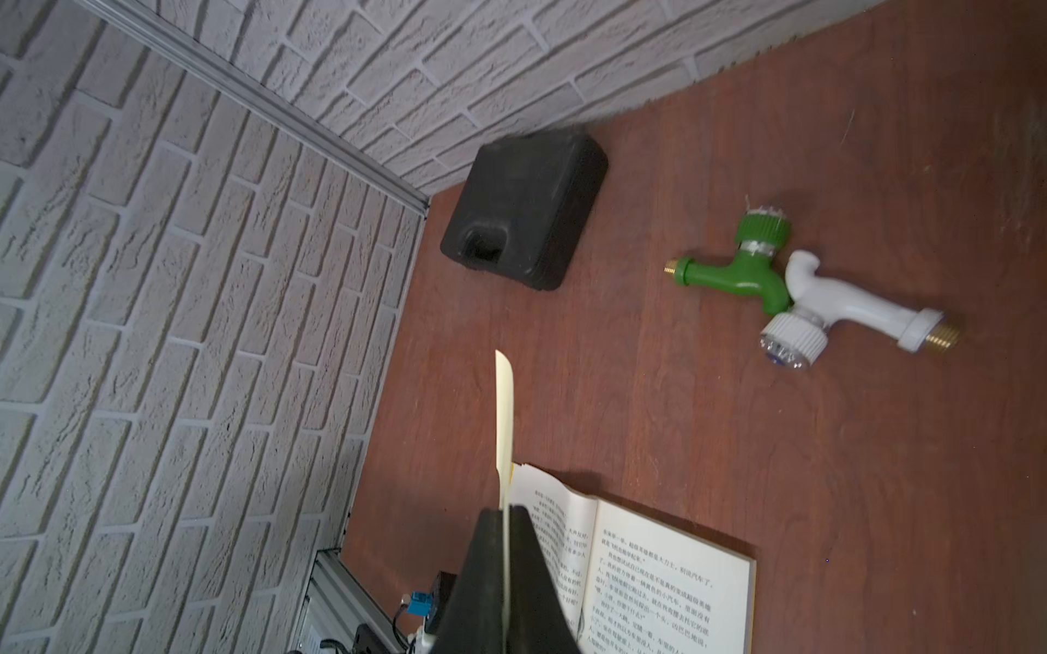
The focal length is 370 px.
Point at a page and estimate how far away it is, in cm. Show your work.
Position in the image: (667, 591)
Endpoints: (589, 577), (749, 597)
Apparent span = sqrt((749 - 589)^2 + (597 - 577)^2) = 161 px
Real span: about 13.6 cm
Depth = focal length * real span / apparent span = 370 * 13.6 / 161 = 31.3 cm
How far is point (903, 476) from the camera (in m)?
0.246
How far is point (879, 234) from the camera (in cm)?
28.8
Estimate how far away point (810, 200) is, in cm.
32.7
